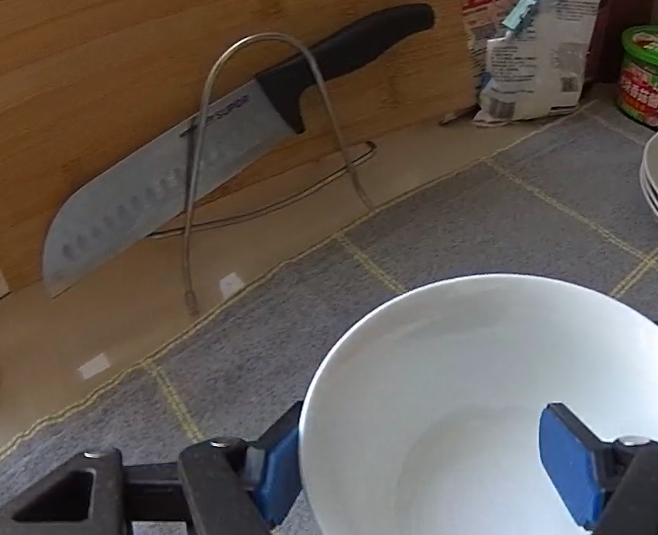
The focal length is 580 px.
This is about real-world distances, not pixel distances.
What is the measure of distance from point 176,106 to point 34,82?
0.088 meters

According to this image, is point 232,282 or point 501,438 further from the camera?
point 232,282

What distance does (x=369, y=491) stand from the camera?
0.144 metres

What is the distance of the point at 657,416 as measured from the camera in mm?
137

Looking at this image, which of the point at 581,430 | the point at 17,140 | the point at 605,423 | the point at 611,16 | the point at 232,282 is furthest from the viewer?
the point at 611,16

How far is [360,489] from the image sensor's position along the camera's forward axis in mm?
141

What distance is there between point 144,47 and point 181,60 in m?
0.024

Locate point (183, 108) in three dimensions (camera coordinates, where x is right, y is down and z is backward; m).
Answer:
(-0.088, -0.092, -0.326)

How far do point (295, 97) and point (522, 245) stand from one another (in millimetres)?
182

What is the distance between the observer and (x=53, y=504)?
0.274 feet

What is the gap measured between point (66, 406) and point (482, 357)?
0.847 ft

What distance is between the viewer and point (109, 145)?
311 mm

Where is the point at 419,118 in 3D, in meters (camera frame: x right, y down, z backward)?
(0.064, -0.108, -0.407)

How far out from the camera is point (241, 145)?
1.132ft

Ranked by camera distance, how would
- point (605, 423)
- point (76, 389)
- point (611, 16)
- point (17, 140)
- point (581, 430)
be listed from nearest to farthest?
point (581, 430)
point (605, 423)
point (17, 140)
point (76, 389)
point (611, 16)

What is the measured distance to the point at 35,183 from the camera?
296 millimetres

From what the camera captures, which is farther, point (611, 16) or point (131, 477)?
point (611, 16)

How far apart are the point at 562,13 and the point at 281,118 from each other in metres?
0.282

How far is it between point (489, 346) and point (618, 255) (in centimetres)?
25.6

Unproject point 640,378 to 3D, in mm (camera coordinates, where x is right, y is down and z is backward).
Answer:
(87, 32, -144)

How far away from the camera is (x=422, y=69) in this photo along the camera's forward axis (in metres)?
0.396

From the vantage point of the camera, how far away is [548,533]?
142mm

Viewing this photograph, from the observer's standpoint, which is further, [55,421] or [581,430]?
[55,421]
